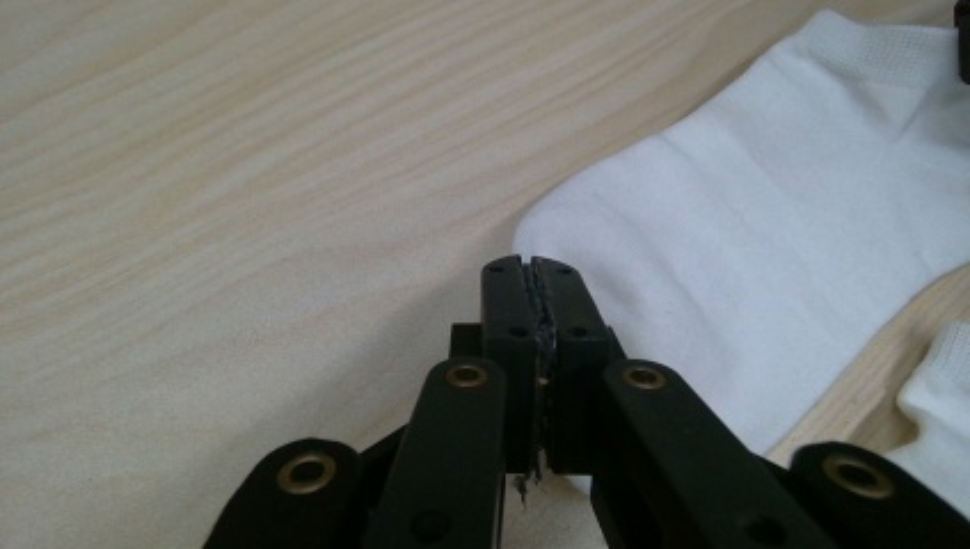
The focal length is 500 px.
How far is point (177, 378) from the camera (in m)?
0.110
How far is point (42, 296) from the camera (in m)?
0.113
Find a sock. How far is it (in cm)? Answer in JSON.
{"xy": [756, 234], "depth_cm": 14.3}
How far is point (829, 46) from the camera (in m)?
0.162
